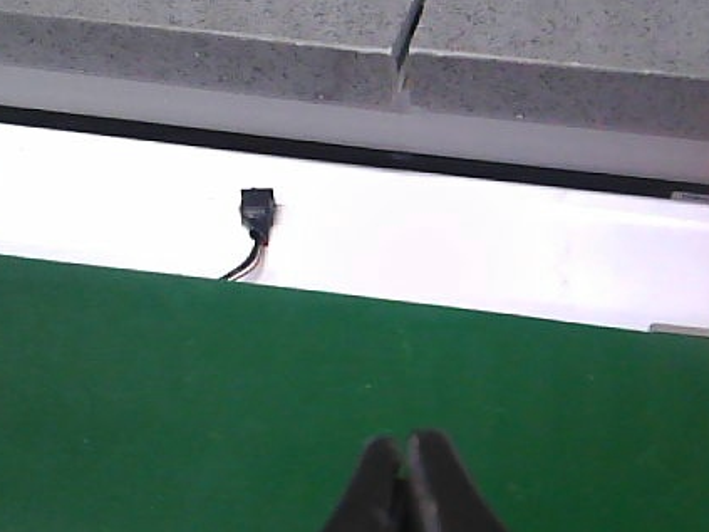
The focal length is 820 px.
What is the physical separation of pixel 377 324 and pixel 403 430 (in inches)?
2.18

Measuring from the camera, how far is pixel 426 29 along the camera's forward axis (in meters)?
0.491

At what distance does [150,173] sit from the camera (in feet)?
1.838

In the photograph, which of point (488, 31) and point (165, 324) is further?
point (488, 31)

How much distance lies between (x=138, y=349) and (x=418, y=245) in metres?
0.194

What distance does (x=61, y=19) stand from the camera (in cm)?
51.6

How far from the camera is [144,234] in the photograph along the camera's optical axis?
1.705 feet

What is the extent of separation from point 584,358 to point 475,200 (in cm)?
19.4

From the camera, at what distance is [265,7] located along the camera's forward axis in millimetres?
514

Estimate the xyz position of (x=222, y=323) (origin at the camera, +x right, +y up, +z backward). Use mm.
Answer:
(-60, -26, -376)

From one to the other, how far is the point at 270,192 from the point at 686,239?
0.844ft

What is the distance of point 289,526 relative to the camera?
1.011ft

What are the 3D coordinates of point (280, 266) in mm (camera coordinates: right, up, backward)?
(-44, 0, -494)

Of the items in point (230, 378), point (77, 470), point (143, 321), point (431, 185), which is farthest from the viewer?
point (431, 185)

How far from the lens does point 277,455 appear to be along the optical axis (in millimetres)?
329

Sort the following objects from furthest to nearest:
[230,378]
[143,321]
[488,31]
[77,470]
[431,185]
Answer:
[431,185] > [488,31] > [143,321] > [230,378] > [77,470]

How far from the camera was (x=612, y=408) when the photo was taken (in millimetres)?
334

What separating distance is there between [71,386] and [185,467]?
0.067 m

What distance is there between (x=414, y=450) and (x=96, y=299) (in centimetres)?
31.2

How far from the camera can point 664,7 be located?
1.631 feet

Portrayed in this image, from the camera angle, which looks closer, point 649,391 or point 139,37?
point 649,391

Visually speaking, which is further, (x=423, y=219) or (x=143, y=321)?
(x=423, y=219)

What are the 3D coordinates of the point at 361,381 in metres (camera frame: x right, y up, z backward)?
(0.003, -0.049, -0.350)
